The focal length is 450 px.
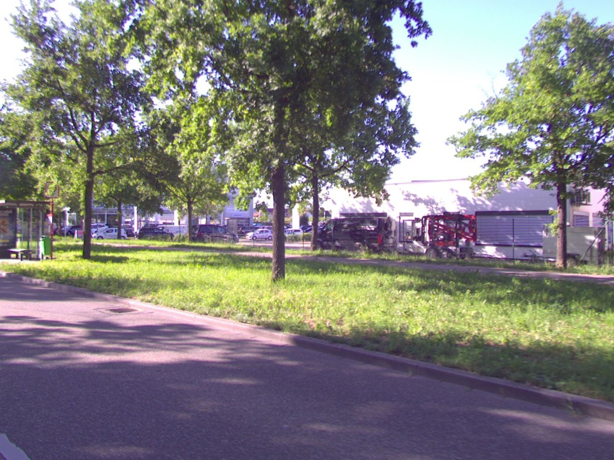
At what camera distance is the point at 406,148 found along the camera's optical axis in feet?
77.7

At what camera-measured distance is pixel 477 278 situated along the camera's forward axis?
35.3 feet

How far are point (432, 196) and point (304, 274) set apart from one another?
17.5m

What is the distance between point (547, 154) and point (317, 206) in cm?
5091

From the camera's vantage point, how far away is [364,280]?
11.2 m

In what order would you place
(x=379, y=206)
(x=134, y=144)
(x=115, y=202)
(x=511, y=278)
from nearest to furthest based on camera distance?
(x=511, y=278) → (x=134, y=144) → (x=379, y=206) → (x=115, y=202)

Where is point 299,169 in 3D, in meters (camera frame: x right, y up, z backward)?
(-0.17, 1.41, -10.56)

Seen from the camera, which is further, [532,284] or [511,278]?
[511,278]

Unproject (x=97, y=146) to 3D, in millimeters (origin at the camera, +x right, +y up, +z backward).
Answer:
(-8455, 3259, -17818)

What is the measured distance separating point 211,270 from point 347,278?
15.6 feet

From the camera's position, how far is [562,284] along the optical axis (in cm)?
1035

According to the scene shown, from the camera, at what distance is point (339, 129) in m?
10.2

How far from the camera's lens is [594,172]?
639 inches

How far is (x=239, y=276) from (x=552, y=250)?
15297 mm

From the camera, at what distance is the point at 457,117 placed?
54.3ft

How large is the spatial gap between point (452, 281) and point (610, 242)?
10598mm

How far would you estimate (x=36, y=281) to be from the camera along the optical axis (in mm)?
12148

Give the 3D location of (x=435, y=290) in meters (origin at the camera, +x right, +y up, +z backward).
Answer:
(2.69, -1.24, -9.50)

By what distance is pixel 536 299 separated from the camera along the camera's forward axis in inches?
336

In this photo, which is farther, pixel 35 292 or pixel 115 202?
pixel 115 202

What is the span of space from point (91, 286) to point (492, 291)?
8923 millimetres

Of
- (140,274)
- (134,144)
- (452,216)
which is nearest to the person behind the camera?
(140,274)

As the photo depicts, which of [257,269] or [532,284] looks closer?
[532,284]
